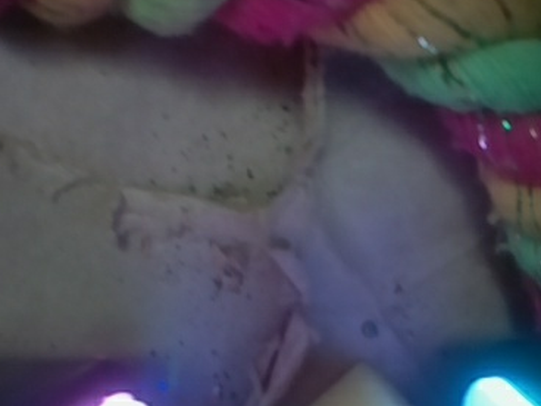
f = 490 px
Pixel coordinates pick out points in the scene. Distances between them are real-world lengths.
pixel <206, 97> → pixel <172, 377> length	4.1 centimetres
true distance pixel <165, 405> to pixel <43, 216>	3.3 centimetres
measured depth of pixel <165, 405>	7.3 centimetres
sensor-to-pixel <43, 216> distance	6.7 centimetres
